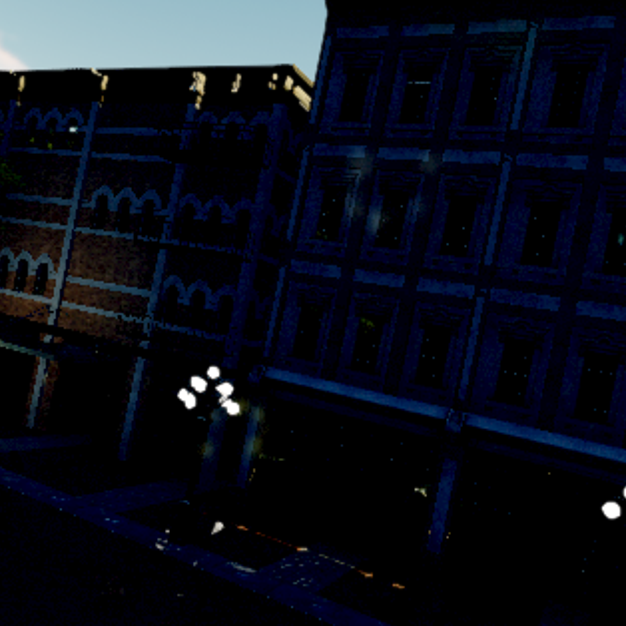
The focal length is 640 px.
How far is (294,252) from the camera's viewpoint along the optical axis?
52.9 ft

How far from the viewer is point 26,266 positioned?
22023mm

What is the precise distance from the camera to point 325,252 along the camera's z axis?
52.4 feet

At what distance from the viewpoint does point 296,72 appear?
17866 millimetres

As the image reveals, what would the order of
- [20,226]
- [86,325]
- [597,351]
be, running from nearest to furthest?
[597,351] → [86,325] → [20,226]

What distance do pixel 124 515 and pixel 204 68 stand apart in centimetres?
1271

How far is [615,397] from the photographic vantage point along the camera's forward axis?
42.0 ft

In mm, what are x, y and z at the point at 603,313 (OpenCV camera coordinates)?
(5846, 27, 13002)

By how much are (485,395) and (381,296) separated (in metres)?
3.31

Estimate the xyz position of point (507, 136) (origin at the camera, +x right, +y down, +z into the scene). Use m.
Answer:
(4.25, -3.87, 14.18)

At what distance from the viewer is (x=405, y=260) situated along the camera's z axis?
15.0 metres

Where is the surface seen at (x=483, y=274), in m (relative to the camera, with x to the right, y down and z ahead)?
(3.71, -0.84, 14.04)

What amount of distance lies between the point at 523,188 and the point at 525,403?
15.3ft

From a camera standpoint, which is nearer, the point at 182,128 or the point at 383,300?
the point at 383,300

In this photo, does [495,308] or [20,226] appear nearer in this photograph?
[495,308]

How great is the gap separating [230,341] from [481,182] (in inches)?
310

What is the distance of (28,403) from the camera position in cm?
2099

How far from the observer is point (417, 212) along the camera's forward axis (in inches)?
585

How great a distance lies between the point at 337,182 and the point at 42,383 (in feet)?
39.2

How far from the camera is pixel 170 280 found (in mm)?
19025

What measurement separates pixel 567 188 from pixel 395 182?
3820mm

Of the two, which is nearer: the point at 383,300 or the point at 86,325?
the point at 383,300

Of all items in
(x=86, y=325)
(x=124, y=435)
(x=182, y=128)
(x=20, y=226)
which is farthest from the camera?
(x=20, y=226)
